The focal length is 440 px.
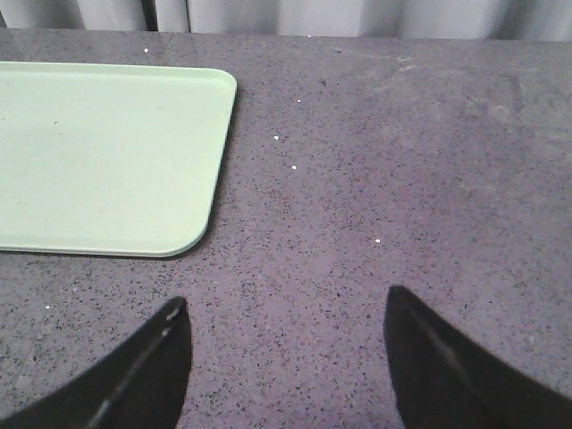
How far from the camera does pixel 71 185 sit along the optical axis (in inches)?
15.90

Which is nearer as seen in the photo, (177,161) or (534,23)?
(177,161)

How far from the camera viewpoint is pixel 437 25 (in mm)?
595

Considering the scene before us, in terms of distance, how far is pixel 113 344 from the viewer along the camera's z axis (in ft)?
1.001

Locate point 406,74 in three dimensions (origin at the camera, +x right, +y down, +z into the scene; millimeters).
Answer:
(148, -156, 533)

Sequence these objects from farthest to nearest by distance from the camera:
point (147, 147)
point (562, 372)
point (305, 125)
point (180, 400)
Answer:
point (305, 125) > point (147, 147) > point (562, 372) > point (180, 400)

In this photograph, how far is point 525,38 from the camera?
60.5 centimetres

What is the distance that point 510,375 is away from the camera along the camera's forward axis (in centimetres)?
7.4

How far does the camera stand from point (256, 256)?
354 mm

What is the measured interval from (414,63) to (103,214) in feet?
1.319

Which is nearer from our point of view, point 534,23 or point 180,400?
point 180,400

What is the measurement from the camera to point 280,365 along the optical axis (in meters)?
0.295

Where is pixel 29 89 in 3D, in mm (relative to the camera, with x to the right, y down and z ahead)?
(-285, -129, 500)

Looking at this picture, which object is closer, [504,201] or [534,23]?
[504,201]

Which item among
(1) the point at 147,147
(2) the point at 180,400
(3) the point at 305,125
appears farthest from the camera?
(3) the point at 305,125

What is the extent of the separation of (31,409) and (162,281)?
27.7cm

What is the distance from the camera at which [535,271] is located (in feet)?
1.136

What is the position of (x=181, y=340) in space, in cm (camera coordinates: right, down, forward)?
(-2.4, 3.2, 10.4)

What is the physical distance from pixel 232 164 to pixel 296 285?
0.148m

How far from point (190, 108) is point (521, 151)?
1.129ft

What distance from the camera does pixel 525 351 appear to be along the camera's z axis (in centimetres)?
30.3

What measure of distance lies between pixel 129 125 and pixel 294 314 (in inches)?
10.77

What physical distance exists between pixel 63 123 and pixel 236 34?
0.258 m
